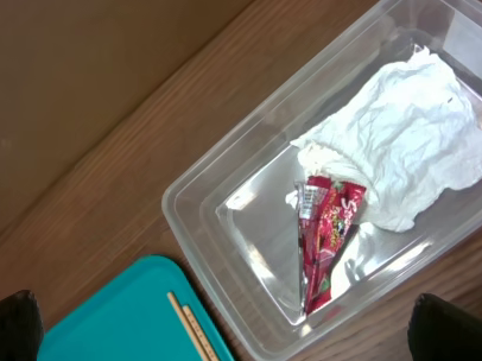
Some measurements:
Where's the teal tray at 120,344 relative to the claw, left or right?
Left.
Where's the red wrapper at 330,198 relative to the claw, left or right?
Right.
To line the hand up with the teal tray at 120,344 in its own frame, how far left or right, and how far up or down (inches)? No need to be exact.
Left by 5 in, then down by 13 in.
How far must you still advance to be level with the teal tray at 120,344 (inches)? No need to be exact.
11 in.
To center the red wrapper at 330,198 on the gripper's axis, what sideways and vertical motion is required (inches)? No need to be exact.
Right by 4 in, then down by 4 in.
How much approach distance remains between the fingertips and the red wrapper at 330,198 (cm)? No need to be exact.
25 cm.
